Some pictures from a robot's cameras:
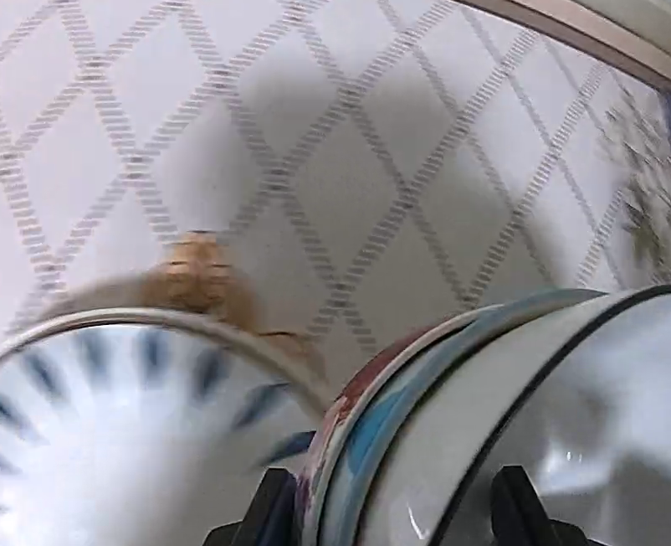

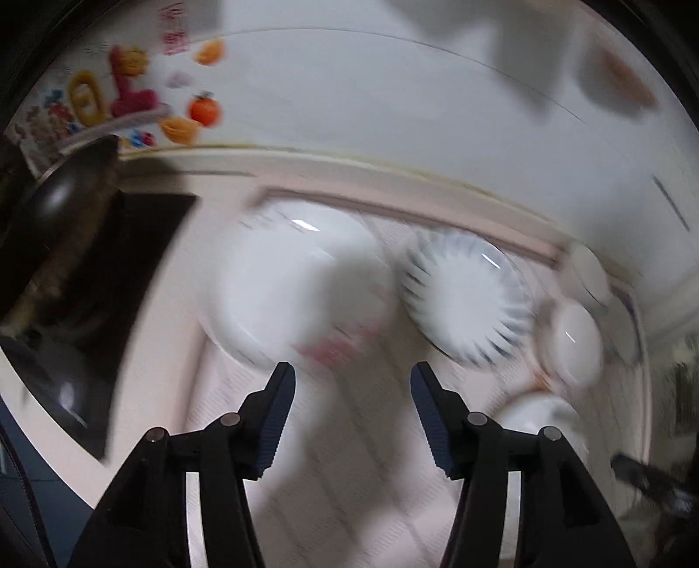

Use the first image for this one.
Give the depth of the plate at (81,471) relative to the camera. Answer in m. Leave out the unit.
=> 0.185
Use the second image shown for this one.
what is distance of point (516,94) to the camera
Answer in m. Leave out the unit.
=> 0.203
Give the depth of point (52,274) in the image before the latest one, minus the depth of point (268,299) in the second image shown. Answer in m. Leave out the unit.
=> -0.107
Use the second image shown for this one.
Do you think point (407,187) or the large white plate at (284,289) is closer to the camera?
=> large white plate at (284,289)
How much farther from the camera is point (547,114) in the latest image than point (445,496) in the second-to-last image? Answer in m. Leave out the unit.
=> 0.140
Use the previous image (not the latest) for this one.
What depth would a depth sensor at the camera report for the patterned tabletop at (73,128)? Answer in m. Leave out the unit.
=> 0.225
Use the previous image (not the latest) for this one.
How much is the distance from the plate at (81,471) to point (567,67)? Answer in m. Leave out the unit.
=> 0.383
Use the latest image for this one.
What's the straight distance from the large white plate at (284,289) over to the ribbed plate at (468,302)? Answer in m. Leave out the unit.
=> 0.242
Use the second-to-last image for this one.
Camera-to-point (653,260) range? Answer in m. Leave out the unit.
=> 0.317
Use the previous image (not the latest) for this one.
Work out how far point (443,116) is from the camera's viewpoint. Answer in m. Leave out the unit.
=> 0.283
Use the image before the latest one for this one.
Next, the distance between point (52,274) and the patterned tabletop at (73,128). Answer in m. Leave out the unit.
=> 0.072
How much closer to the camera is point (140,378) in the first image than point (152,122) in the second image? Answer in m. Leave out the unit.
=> 0.086
